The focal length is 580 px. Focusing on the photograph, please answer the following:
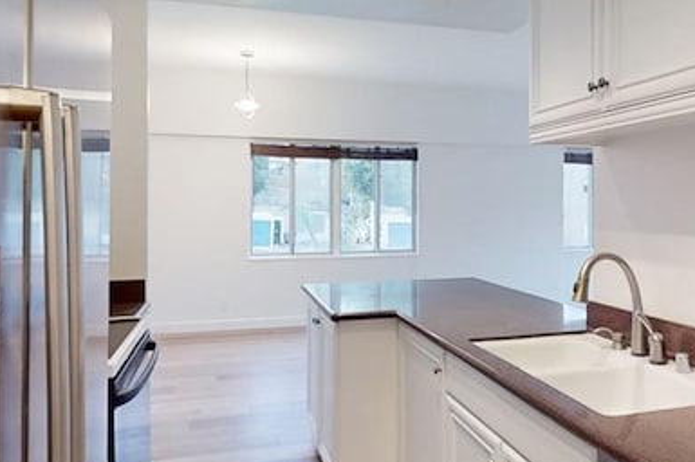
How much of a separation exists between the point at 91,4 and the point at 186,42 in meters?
3.85

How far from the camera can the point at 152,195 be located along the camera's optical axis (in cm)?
602

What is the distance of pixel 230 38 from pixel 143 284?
2.45 m

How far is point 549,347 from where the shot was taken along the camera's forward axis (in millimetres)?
2104

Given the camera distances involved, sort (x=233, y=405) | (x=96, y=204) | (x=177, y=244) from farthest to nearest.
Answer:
(x=177, y=244) → (x=233, y=405) → (x=96, y=204)

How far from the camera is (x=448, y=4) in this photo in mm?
3068

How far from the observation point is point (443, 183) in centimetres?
678

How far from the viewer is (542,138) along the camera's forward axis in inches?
82.2

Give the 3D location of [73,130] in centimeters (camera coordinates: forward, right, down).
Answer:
(91, -42, -16)

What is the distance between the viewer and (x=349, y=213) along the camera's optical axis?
22.0 ft

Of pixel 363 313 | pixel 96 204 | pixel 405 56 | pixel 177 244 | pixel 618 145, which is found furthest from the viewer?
pixel 177 244

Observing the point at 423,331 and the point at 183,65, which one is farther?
the point at 183,65

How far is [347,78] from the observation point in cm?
617

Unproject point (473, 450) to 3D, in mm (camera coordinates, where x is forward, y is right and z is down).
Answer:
(1932, 422, 721)

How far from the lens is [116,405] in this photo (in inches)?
71.6

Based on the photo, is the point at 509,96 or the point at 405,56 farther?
the point at 509,96

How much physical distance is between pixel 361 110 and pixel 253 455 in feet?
13.2

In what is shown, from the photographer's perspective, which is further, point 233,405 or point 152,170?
point 152,170

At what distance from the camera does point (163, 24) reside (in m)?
4.29

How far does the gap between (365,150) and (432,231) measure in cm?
124

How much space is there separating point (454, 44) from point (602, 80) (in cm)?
324

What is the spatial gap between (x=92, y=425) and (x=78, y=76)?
71 centimetres

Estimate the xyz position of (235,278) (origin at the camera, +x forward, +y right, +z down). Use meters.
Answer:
(6.30, -1.18, 0.50)
